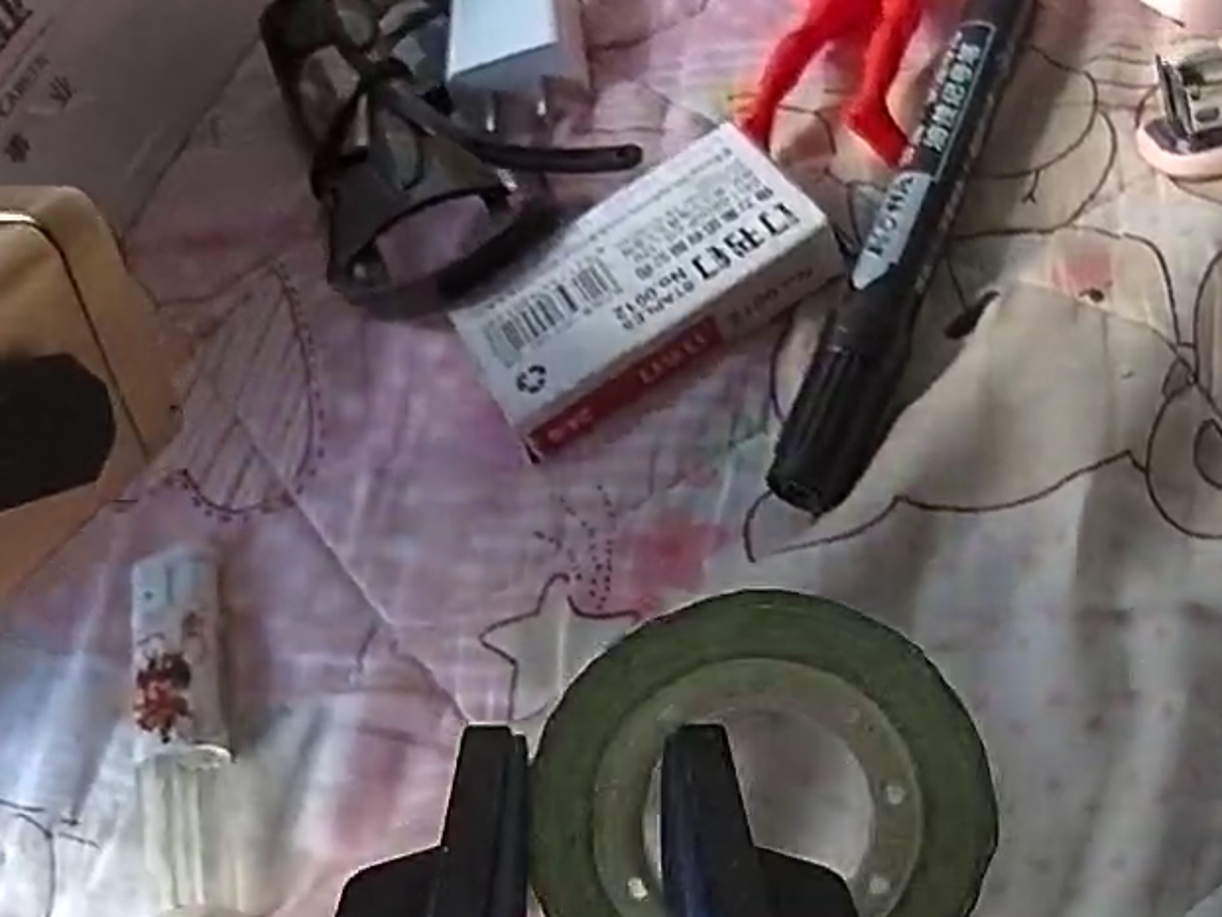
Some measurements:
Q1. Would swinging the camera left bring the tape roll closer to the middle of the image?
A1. no

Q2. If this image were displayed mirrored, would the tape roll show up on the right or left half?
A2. left

